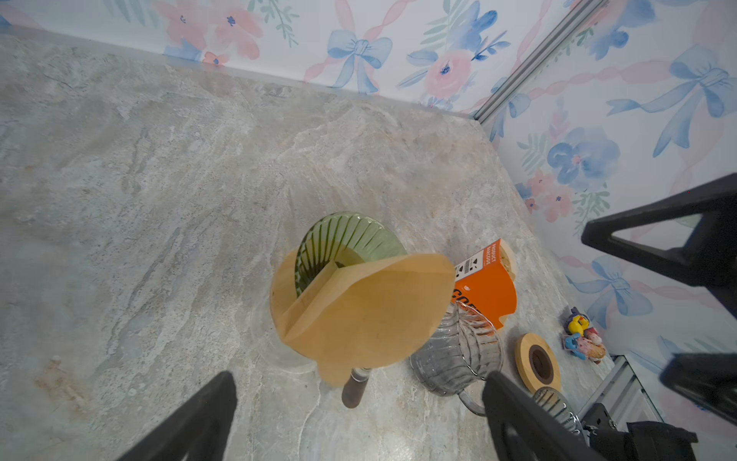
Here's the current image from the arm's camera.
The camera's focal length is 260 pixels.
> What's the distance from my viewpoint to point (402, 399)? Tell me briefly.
Depth: 13.6 inches.
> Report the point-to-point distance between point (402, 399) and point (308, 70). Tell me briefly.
Roughly 22.8 inches in a straight line.
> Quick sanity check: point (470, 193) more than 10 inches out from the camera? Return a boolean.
True
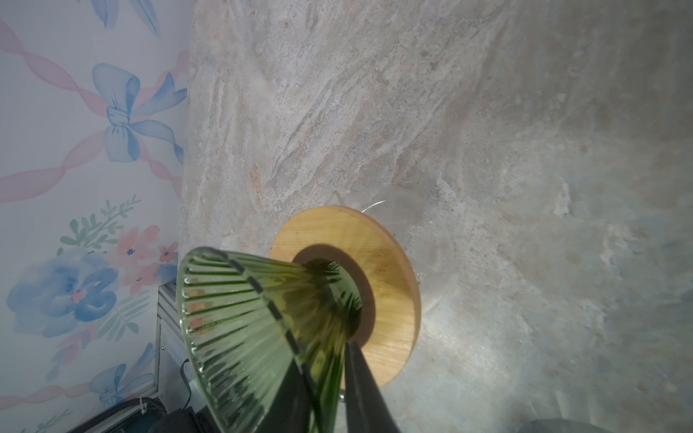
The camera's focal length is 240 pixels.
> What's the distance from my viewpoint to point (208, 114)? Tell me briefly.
Depth: 15.3 inches.
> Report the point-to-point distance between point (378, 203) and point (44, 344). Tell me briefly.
Roughly 24.1 inches in a straight line.
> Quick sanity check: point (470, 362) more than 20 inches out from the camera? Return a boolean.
False
